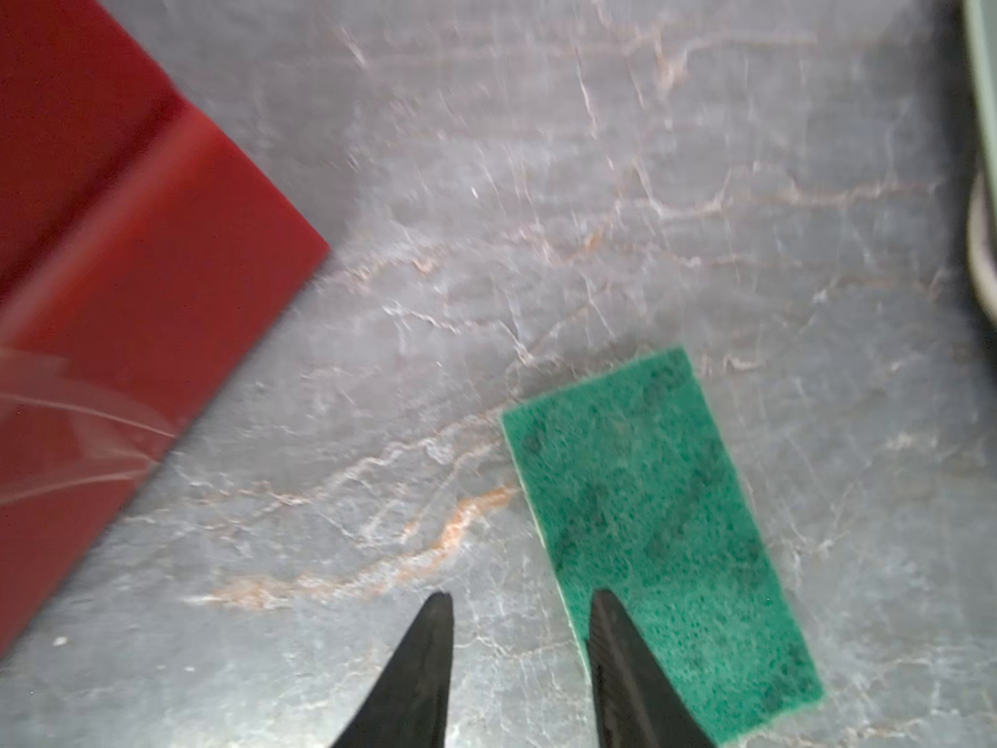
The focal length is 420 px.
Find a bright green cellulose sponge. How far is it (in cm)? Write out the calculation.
Location: (647, 528)
Edges: (563, 597), (752, 520)
Apparent span = √((752 − 563)² + (597 − 520)²) = 204 px
Real span ≈ 6.7 cm
Distance = focal length × real span / apparent span = 420 × 6.7 / 204 = 13.8 cm
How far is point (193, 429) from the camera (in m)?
0.159
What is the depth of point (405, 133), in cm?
17.8
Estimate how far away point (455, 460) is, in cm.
16.0
